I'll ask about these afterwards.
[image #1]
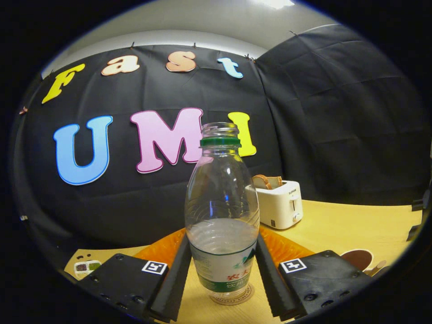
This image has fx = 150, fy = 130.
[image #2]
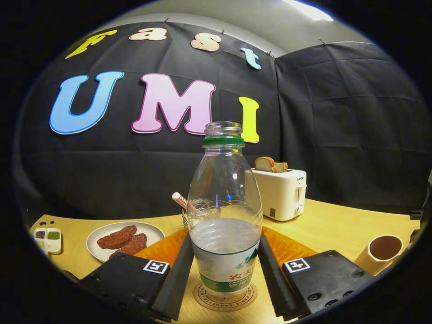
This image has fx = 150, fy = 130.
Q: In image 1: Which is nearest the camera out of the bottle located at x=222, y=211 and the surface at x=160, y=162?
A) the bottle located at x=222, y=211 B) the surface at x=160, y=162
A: A)
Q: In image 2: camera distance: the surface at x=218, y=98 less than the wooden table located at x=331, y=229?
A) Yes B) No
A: B)
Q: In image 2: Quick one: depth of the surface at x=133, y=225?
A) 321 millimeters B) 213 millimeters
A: A)
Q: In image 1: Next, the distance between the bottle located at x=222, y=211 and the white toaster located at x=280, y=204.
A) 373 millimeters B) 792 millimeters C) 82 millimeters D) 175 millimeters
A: A)
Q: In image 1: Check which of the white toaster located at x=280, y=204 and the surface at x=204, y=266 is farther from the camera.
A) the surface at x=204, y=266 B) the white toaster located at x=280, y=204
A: B)
